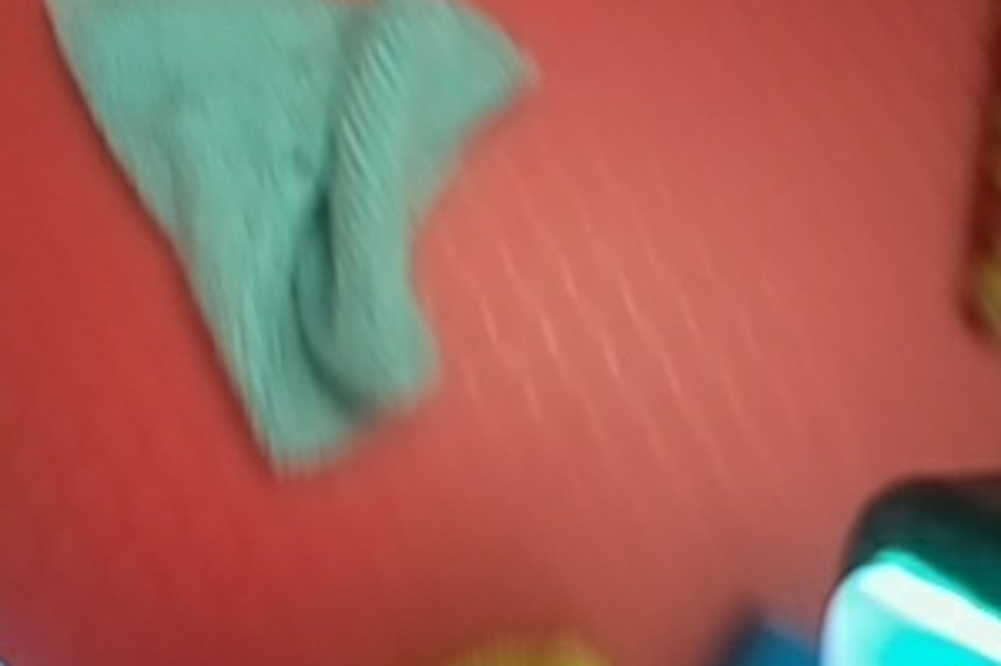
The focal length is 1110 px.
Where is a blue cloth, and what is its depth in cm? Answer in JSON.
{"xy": [286, 125], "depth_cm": 18.4}
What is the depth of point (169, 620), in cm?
19.0
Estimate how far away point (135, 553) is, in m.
0.192
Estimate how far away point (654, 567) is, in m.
0.195
